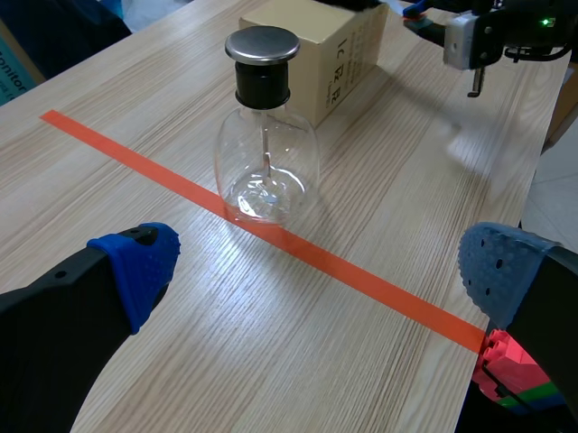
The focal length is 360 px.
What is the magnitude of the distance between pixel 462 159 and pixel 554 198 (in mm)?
1100

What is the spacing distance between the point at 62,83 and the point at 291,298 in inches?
16.96

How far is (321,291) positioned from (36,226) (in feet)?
0.893

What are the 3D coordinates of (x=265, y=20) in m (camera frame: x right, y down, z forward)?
(-0.027, -0.203, 0.350)

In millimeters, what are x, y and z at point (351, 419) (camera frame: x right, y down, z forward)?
(40, 132, 238)

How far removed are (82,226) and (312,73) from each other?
0.870 feet

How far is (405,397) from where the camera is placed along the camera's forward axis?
0.245 meters

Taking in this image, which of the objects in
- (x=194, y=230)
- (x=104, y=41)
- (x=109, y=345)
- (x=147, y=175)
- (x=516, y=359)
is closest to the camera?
(x=109, y=345)

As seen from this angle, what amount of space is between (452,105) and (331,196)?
8.61 inches

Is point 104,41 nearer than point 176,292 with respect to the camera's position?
No

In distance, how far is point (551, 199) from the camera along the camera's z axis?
3.968 feet

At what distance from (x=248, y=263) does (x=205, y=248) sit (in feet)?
0.140

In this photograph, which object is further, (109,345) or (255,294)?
(255,294)

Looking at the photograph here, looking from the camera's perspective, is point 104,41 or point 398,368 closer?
point 398,368

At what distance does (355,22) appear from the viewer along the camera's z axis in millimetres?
367

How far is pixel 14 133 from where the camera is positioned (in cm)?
40.8

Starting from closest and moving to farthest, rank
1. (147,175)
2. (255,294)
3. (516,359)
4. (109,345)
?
(109,345)
(516,359)
(255,294)
(147,175)

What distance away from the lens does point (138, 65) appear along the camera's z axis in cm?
49.2

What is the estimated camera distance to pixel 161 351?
264 mm

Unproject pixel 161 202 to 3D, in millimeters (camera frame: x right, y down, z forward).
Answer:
(-128, -21, 347)

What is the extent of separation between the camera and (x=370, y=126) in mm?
414

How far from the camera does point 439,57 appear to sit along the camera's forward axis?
1.654ft

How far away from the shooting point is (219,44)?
1.712ft
